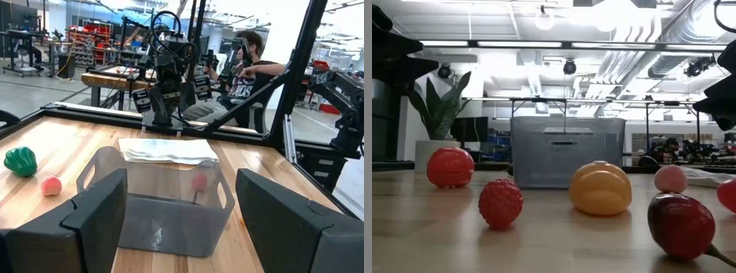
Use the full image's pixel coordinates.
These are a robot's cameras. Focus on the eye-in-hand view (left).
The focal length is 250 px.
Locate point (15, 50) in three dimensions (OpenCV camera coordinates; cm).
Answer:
(-344.4, -178.4, 482.2)

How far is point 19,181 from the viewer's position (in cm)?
39.6

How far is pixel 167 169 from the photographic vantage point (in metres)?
0.522

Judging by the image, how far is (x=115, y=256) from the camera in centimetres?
29.2

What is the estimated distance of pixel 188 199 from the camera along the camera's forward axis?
0.437m

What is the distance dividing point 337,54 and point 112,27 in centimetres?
400.6

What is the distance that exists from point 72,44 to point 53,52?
511 mm

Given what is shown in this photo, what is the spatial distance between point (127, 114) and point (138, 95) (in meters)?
0.285

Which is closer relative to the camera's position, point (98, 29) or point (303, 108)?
point (98, 29)

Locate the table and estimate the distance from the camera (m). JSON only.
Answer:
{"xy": [254, 191], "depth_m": 0.092}

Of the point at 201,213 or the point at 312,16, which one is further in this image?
the point at 312,16

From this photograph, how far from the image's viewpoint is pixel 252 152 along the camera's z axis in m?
0.738

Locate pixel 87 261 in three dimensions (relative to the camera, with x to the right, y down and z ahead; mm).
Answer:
(-24, 32, 61)

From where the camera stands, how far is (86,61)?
476.8 cm

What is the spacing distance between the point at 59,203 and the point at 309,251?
15.00 inches

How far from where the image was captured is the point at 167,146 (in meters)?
0.638

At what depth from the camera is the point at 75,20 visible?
458.0cm

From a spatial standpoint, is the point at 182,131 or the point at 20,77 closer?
the point at 182,131
